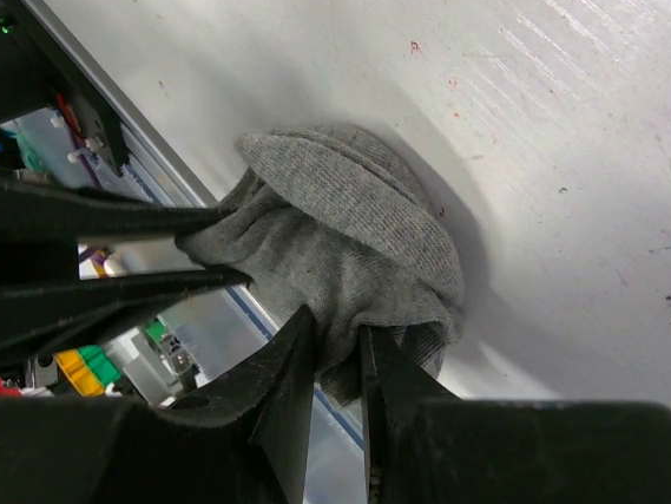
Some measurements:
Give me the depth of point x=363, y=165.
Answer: Around 0.122 m.
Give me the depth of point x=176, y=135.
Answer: Around 0.245 m.
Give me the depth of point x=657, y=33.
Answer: Around 0.067 m.
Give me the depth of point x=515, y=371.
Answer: Around 0.138 m.
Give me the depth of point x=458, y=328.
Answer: Around 0.137 m.
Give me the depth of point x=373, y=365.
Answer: Around 0.093 m.
